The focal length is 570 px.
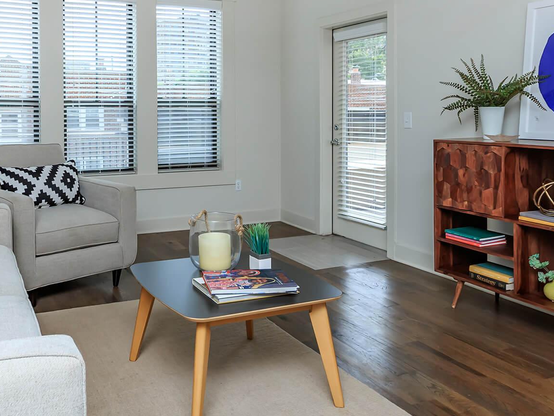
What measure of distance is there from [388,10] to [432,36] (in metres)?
0.48

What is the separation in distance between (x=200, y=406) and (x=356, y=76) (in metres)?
3.58

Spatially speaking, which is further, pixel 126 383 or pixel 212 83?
pixel 212 83

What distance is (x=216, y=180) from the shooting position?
551 cm

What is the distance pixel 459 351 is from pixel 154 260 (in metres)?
2.32

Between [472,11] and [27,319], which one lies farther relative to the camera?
[472,11]

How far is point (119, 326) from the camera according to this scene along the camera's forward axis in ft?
9.81

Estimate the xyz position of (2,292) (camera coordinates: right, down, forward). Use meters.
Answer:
(-1.06, 0.33, 2.10)

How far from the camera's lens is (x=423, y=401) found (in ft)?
7.83

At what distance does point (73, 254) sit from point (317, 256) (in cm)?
196

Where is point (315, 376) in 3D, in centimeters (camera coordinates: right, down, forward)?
(14, 70, 255)

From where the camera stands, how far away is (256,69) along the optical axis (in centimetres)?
563

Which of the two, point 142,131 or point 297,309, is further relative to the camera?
point 142,131

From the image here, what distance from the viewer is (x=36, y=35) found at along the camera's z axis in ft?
14.6

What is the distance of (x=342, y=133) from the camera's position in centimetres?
519

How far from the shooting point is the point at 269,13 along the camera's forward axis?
562 centimetres

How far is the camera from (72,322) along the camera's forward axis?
3.03 m

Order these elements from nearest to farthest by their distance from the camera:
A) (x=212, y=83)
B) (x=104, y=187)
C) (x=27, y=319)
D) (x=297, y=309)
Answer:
(x=27, y=319)
(x=297, y=309)
(x=104, y=187)
(x=212, y=83)

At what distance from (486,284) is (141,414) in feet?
6.89

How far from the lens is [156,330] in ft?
9.68

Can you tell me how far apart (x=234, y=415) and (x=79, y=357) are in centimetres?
120

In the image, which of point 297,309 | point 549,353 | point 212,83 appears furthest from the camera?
point 212,83

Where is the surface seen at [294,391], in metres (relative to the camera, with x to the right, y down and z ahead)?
(0.05, 0.73, 2.40)
